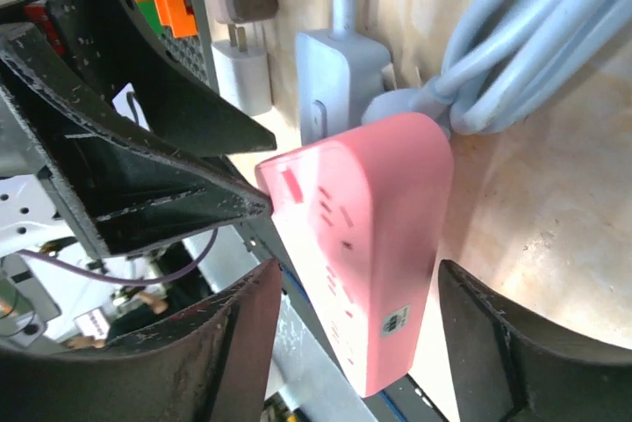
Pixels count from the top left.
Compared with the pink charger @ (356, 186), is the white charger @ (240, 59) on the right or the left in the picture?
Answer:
left
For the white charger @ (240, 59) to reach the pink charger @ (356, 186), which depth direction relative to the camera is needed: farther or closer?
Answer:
closer
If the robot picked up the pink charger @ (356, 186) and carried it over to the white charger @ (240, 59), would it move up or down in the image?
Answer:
up
